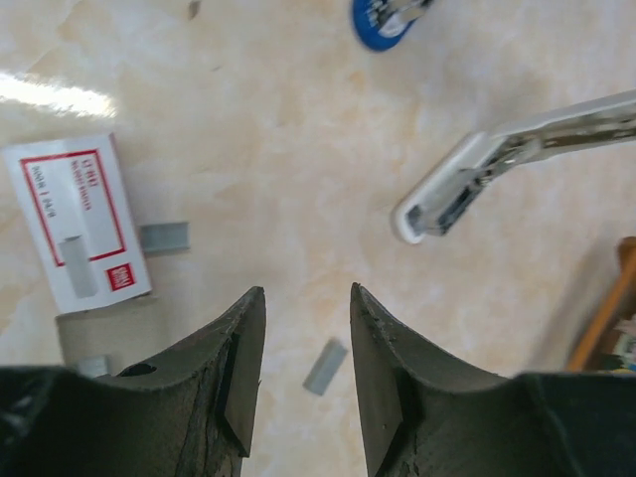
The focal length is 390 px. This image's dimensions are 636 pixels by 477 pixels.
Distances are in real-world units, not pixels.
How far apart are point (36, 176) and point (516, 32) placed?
32.9 centimetres

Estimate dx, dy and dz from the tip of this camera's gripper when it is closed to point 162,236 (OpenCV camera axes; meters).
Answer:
(-0.071, -0.023, 0.038)

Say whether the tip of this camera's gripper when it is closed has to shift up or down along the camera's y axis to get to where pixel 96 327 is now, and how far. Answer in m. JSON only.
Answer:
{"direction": "down", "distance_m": 0.019}

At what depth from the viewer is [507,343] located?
36.8 centimetres

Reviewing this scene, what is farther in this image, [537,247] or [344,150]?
[537,247]

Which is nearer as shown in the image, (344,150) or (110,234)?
(110,234)

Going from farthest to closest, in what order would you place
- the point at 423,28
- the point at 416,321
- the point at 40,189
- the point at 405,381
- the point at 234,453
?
the point at 416,321 → the point at 423,28 → the point at 40,189 → the point at 234,453 → the point at 405,381

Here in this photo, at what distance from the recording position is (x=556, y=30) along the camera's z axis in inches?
12.64

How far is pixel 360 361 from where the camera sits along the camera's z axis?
0.12 metres

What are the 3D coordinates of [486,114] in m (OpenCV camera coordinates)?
(0.128, -0.097, 0.294)

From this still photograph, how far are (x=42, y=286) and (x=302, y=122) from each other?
14.8 centimetres

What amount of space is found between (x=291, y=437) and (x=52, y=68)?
0.24 metres

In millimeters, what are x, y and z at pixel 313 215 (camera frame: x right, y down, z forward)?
(-3, -16, 230)

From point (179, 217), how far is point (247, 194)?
3.7 cm

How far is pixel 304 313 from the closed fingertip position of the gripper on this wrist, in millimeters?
93

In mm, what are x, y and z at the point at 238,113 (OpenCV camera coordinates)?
(-40, -65, 196)

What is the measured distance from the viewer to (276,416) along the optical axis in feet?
0.79

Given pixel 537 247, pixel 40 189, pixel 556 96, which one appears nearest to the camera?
pixel 40 189

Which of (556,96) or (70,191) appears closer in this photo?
(70,191)

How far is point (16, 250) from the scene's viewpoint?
15.8cm

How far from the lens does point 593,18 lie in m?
0.35

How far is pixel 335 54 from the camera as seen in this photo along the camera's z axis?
219 mm

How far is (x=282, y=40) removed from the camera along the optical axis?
0.660 ft

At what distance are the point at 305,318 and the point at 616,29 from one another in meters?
0.41

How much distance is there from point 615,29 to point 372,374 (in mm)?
453

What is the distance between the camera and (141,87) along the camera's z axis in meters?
0.17

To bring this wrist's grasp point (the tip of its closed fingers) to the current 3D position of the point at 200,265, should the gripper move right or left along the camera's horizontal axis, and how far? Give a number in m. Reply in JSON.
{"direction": "left", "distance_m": 0.057}
